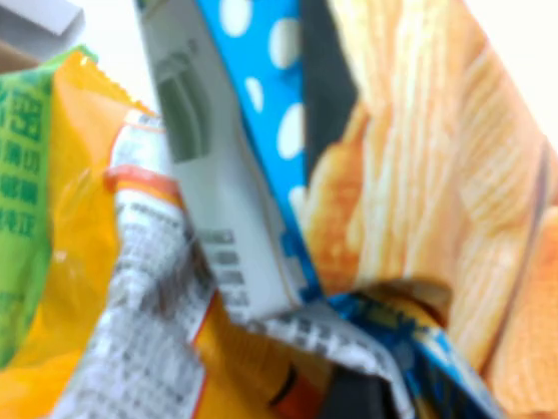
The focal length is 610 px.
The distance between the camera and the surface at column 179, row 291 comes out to 6.5 inches.
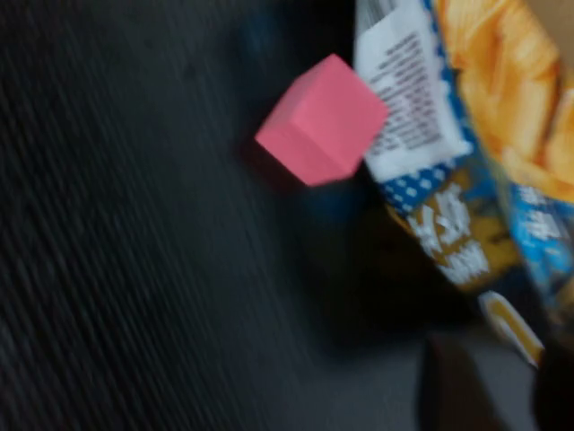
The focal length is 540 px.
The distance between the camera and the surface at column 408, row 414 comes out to 11.1 inches.
